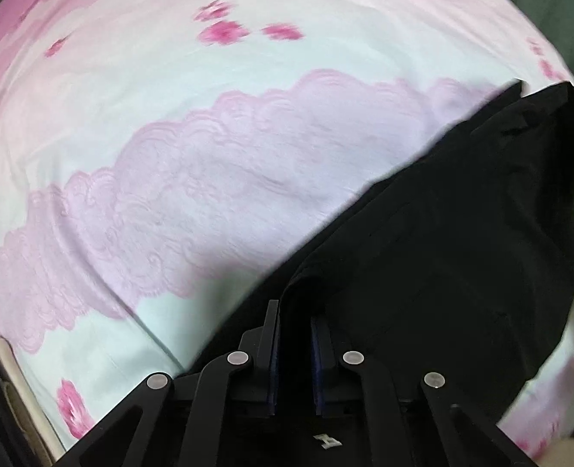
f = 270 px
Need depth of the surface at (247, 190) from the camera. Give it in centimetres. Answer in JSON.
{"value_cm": 18.0}
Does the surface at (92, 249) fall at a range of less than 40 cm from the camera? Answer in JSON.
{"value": true}
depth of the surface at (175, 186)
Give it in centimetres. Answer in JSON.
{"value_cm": 17.7}
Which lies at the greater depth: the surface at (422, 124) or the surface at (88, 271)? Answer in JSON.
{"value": "surface at (422, 124)"}
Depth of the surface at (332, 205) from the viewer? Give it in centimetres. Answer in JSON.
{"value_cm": 18.4}
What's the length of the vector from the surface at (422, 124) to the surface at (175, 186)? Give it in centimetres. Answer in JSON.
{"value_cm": 21.0}
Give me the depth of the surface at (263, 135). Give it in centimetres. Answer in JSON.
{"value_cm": 18.4}
